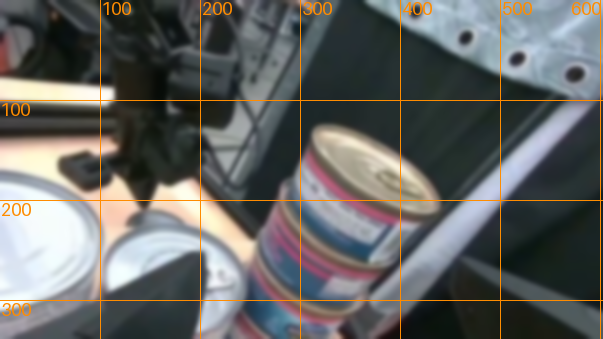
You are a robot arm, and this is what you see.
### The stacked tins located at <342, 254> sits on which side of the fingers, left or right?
right

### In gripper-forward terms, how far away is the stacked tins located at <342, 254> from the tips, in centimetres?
approximately 8.6 cm

